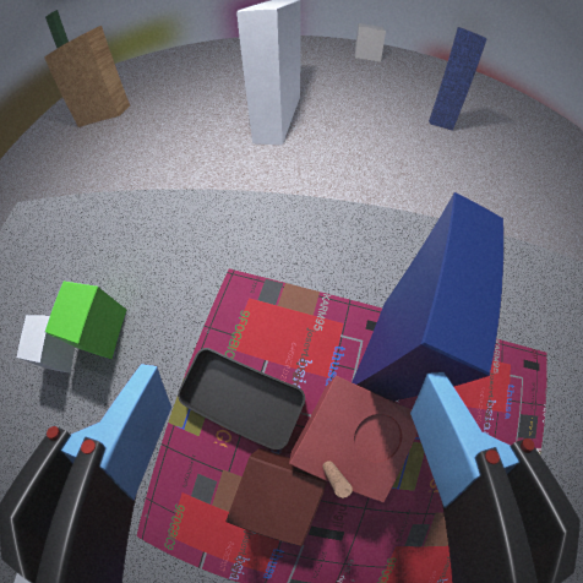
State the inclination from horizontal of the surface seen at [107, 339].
90°
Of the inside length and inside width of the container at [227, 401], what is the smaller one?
5 centimetres
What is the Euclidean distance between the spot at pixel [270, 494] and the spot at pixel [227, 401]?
9 centimetres
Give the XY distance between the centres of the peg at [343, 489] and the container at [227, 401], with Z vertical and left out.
7 centimetres
